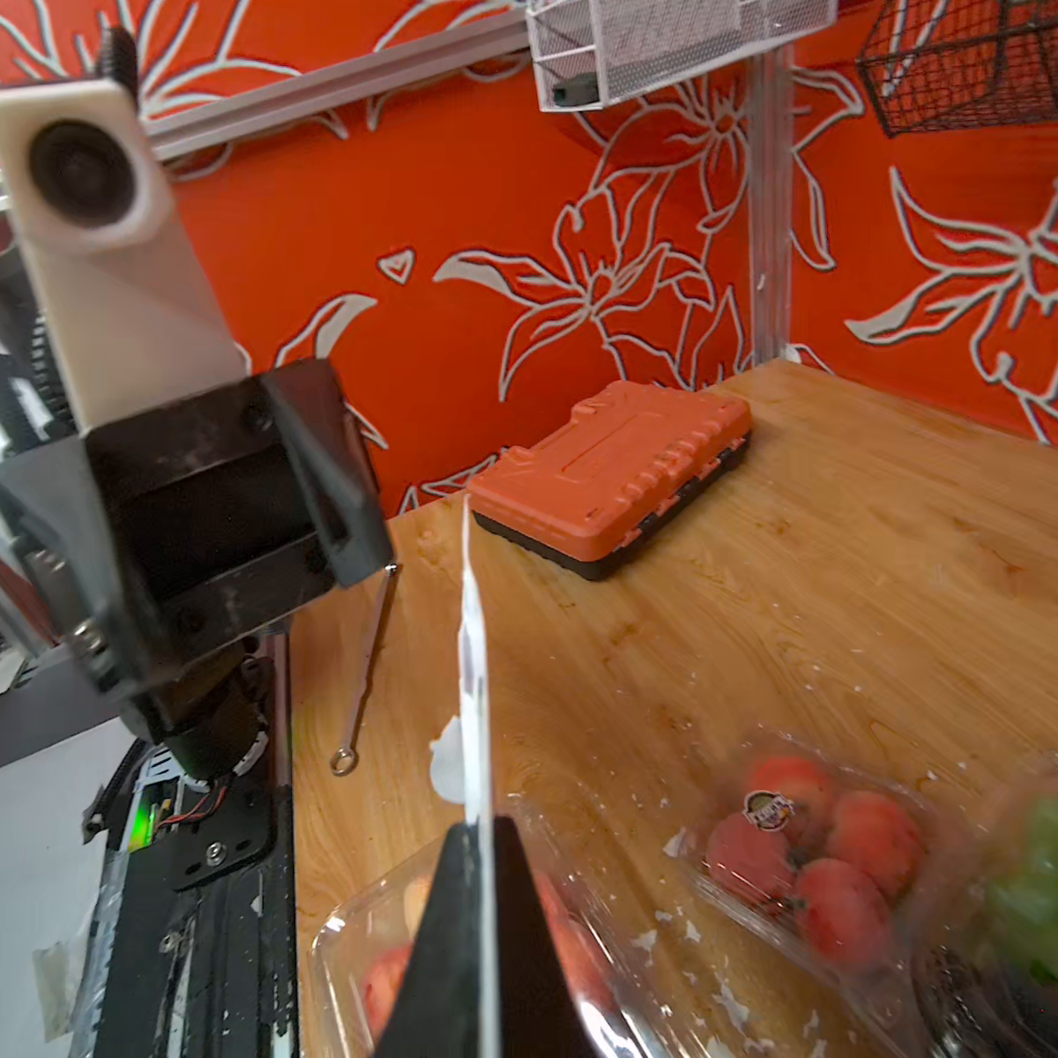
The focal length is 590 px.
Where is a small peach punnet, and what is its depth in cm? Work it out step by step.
Pixel: (837, 880)
Edge pixels: (782, 953), (915, 791)
Size in pixels = √((915 - 782)² + (953 - 791)²) = 210 px
Real size ≈ 10.3 cm
Distance from the camera = focal length · real size / size in pixels = 590 · 10.3 / 210 = 28.9 cm
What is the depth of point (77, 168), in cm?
15.2
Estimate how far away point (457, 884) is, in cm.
7.8
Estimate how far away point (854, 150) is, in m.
0.65
